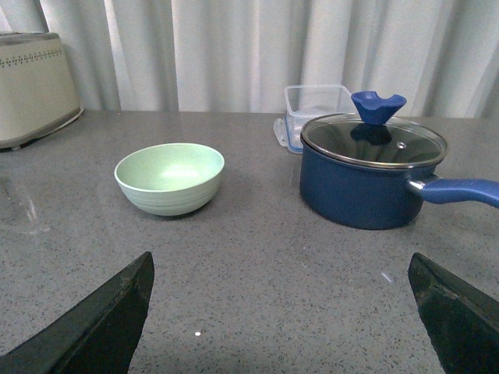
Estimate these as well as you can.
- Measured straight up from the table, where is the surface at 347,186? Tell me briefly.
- Its height is 0.057 m.
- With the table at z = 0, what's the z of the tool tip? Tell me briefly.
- The drop is 0.158 m.
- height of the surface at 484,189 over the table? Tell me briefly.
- It's 0.094 m up.
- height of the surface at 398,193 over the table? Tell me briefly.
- Its height is 0.054 m.
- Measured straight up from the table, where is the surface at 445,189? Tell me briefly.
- Its height is 0.080 m.
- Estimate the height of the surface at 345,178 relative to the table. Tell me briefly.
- Its height is 0.066 m.
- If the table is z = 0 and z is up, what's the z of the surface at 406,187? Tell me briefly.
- Its height is 0.062 m.
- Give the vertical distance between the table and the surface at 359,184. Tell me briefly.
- Its height is 0.063 m.
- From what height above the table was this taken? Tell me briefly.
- The camera is at 0.229 m.
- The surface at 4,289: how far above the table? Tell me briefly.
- It's 0.000 m up.
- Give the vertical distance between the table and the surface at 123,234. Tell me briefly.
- It's 0.000 m up.
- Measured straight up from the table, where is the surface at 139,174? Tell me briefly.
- Its height is 0.034 m.
